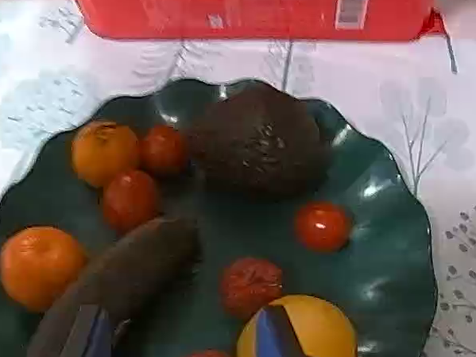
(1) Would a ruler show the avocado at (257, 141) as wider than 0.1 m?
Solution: No
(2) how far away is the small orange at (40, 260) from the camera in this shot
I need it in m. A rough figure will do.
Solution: Approximately 0.23 m
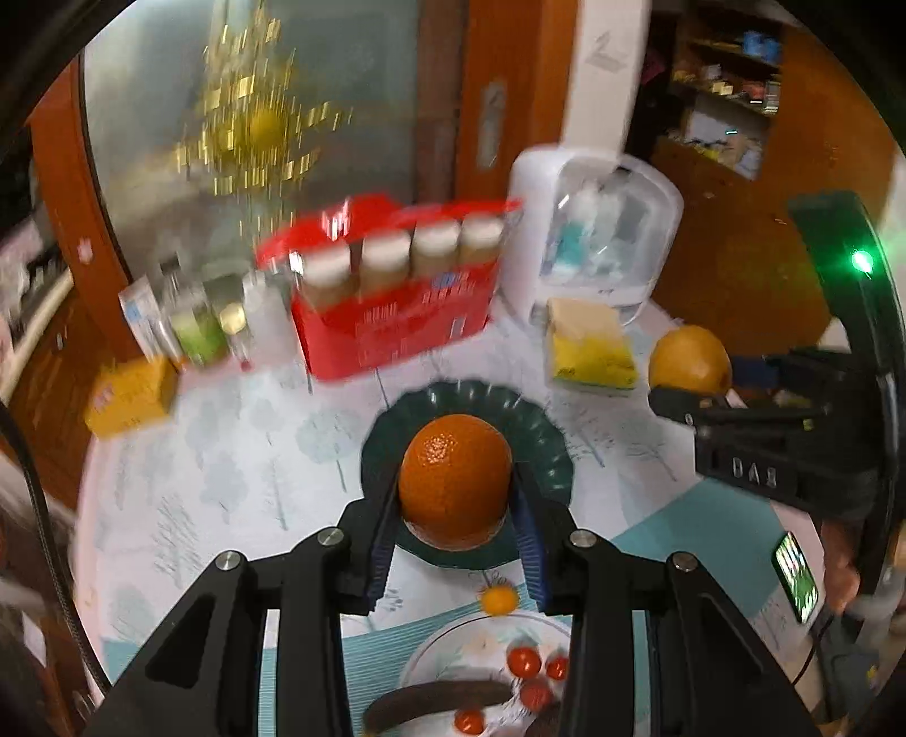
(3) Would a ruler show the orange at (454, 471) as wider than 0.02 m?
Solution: Yes
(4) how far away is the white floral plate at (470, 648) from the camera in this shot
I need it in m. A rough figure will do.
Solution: Approximately 0.27 m
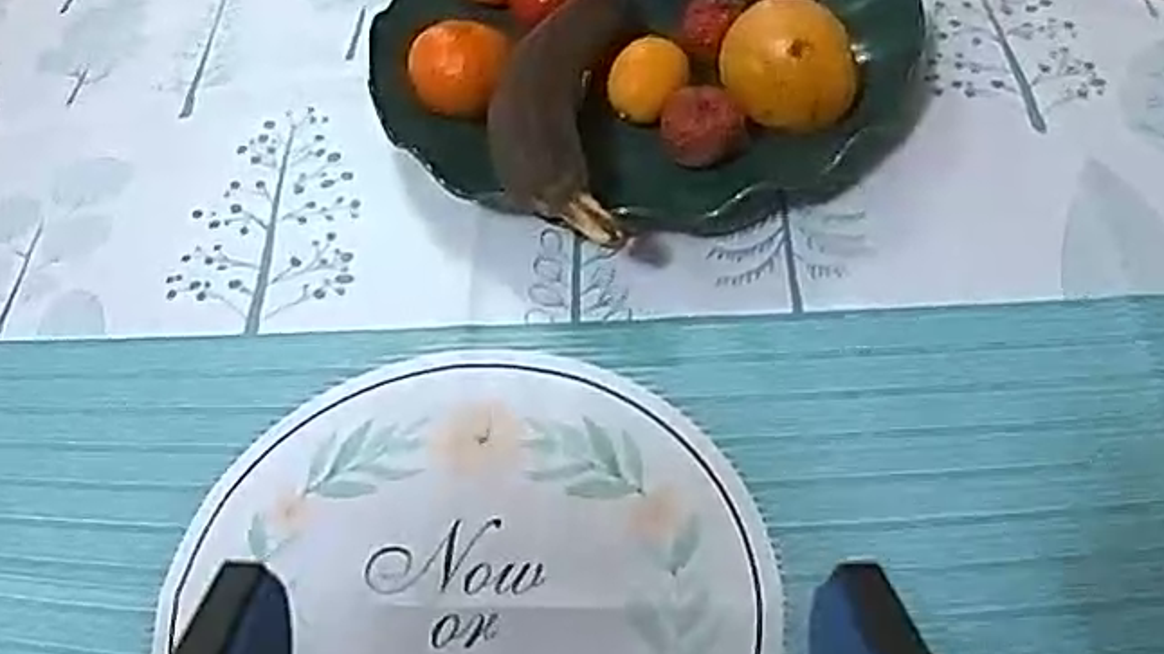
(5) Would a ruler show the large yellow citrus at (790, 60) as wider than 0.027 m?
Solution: Yes
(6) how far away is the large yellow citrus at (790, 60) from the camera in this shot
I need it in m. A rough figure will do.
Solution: Approximately 0.40 m
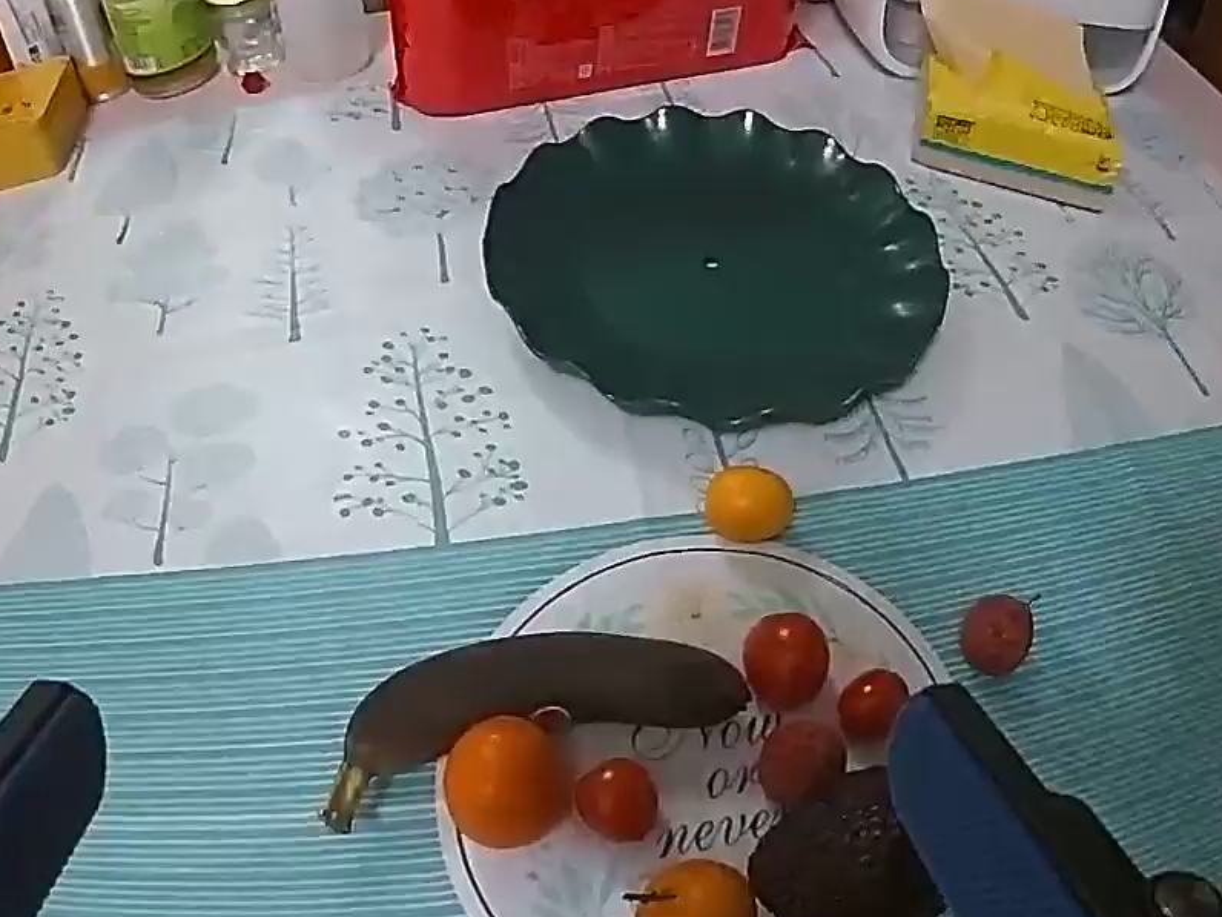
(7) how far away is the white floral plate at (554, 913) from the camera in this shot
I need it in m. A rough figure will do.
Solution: Approximately 0.30 m
